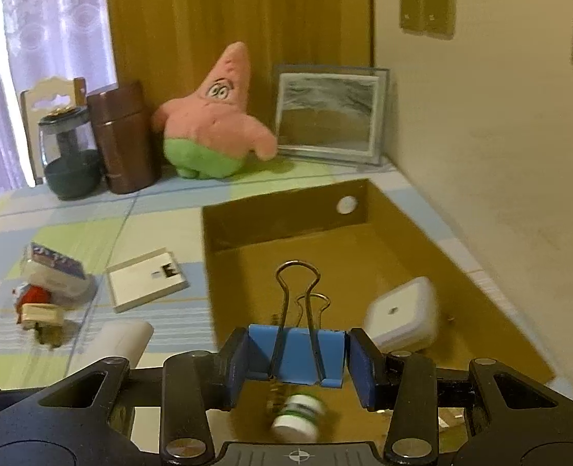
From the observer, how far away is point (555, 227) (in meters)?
0.28

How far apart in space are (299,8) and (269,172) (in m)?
0.32

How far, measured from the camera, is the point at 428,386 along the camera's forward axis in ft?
0.25

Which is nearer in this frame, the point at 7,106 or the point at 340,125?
the point at 340,125

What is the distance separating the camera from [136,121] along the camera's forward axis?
61.5 centimetres

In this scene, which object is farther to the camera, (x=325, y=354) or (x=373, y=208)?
(x=373, y=208)

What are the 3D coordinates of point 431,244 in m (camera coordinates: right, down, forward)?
(0.138, 0.011, 0.349)

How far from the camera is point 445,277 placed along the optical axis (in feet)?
1.09

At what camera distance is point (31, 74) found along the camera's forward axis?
4.190 feet

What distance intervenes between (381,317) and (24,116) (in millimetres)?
1547

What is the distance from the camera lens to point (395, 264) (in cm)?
42.1

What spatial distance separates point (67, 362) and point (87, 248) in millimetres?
222

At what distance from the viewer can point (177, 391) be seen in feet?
0.24

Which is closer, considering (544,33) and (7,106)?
(544,33)

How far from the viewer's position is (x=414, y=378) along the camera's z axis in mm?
80

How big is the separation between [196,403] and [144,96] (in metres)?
0.67

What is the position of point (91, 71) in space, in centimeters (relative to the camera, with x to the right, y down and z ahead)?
(-81.1, -67.0, 134.8)
